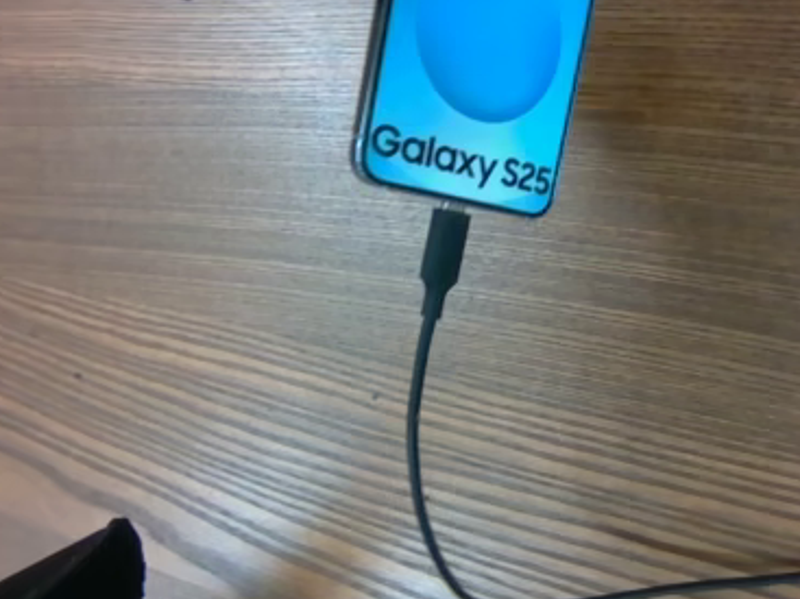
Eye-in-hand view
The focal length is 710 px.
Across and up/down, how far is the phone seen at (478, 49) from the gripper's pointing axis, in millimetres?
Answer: 2 to the left, then 54 up
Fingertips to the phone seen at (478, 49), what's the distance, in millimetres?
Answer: 155
